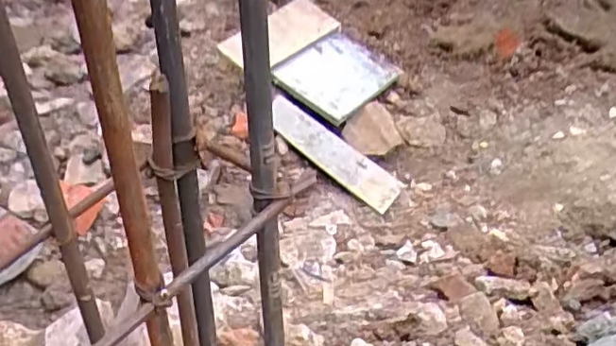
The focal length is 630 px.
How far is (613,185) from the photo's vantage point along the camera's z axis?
109.5 cm

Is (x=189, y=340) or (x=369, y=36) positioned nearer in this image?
(x=189, y=340)

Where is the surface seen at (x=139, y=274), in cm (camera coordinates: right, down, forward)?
(-5.7, 3.4, 21.3)

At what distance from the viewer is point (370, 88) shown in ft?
4.09

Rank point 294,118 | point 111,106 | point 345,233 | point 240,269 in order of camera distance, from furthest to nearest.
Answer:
point 294,118 → point 345,233 → point 240,269 → point 111,106

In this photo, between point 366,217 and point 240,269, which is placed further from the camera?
point 366,217

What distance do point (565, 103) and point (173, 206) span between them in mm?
1082

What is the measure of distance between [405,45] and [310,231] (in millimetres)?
502

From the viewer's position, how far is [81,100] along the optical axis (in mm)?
1272

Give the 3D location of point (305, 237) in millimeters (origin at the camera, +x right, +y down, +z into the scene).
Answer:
(-4, 107, 1036)

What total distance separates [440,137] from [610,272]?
17.07 inches

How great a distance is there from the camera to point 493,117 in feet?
4.08

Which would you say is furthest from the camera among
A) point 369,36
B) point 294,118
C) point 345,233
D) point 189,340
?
point 369,36

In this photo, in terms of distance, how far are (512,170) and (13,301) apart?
0.86 m

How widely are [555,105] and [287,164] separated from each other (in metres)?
0.53

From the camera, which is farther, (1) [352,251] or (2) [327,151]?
(2) [327,151]

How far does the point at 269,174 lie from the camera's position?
9.04 inches

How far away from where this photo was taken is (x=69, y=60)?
1507mm

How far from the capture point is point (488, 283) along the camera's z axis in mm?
895

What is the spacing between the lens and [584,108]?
1.21 m

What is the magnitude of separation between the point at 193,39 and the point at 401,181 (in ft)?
1.88

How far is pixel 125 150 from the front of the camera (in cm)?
18.2

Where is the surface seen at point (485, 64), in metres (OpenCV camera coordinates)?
(0.376, -0.229, 1.333)
